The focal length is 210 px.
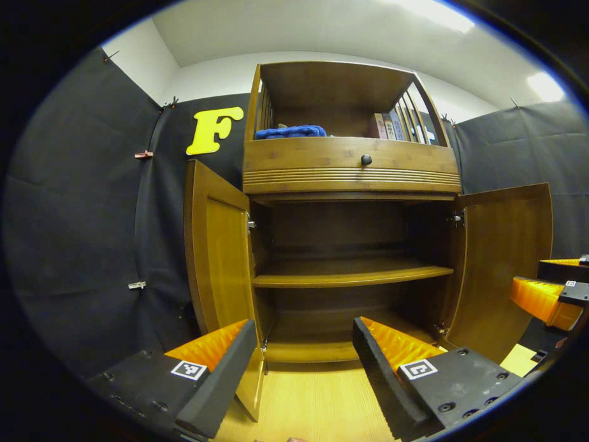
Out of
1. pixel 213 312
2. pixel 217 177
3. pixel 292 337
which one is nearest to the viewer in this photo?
pixel 213 312

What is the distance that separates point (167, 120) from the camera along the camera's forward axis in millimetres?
893

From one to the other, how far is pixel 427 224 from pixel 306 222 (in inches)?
17.95

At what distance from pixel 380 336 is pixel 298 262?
61.5 cm

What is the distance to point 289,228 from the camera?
2.629ft

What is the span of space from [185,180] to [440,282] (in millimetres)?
680

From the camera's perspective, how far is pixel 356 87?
649 mm

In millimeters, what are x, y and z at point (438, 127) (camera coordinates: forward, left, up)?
(431, -422, 319)

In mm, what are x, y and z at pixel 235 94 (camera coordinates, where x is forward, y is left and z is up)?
(960, 360, 853)

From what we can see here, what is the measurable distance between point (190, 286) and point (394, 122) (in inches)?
34.06

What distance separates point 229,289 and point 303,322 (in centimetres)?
55.8

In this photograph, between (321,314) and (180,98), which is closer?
(321,314)

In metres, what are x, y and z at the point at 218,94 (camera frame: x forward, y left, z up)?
(0.974, 0.484, 0.898)

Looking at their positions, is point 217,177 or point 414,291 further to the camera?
point 414,291

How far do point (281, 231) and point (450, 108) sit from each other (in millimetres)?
1636

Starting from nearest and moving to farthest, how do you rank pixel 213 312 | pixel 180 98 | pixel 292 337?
pixel 213 312 → pixel 292 337 → pixel 180 98

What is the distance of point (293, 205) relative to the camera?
805 mm

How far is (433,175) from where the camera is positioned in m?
0.419

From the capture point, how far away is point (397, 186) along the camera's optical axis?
1.417 feet

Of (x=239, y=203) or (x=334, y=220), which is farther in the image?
(x=334, y=220)

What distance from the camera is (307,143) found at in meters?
0.461

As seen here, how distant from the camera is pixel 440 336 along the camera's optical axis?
40.7 cm

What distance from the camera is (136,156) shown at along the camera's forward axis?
2.494 feet
